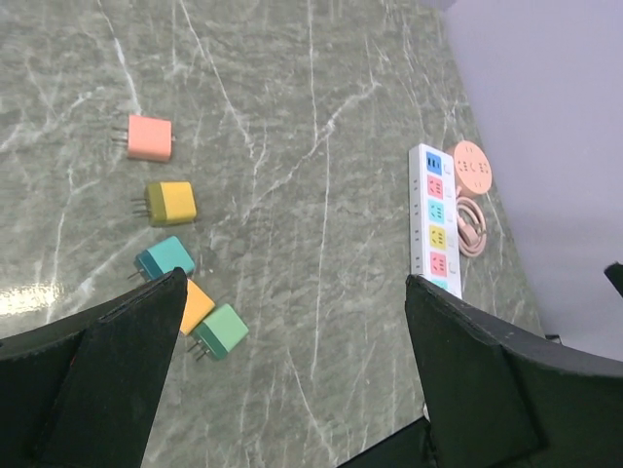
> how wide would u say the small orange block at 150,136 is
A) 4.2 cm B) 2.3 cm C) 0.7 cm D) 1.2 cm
A
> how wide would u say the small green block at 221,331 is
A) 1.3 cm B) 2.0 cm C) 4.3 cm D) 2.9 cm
C
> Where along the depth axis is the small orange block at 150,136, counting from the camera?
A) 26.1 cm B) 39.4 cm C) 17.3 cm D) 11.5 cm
B
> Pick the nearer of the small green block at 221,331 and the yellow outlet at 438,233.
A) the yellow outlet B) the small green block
B
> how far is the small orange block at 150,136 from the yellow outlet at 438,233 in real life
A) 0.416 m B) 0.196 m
A
